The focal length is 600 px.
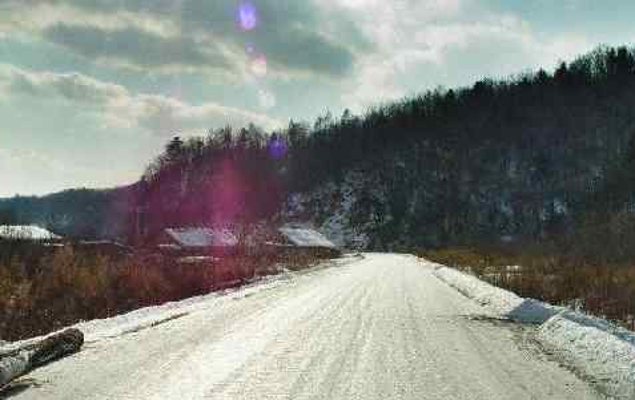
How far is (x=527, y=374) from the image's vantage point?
690 cm

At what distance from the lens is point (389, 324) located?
10832 millimetres

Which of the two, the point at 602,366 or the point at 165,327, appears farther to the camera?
the point at 165,327

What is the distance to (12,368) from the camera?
6328mm

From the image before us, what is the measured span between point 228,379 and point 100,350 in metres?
2.77

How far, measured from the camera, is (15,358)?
6.58 meters

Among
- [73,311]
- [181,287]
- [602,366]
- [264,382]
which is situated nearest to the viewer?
[264,382]

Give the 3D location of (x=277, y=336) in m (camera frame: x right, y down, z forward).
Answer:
(-0.62, 2.11, 9.26)

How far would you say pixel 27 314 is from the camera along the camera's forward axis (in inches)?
485

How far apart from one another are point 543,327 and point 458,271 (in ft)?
71.5

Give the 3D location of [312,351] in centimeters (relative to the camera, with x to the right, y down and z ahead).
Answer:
(-7, 201, 799)

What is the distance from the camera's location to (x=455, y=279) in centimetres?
2558

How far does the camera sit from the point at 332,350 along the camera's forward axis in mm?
8129

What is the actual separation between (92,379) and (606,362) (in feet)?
19.9

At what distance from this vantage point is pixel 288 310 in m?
13.1

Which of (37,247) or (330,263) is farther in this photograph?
(330,263)

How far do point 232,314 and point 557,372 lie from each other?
702 centimetres

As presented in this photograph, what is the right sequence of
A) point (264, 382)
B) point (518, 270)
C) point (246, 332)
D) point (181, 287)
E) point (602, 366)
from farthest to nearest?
point (518, 270), point (181, 287), point (246, 332), point (602, 366), point (264, 382)

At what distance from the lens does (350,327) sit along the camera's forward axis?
34.0 feet

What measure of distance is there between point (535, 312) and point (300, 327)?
221 inches

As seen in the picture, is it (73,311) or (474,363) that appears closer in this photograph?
(474,363)

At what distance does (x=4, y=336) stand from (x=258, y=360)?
18.4 ft

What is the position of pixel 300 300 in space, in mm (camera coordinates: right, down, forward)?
(-445, 2583, 15371)
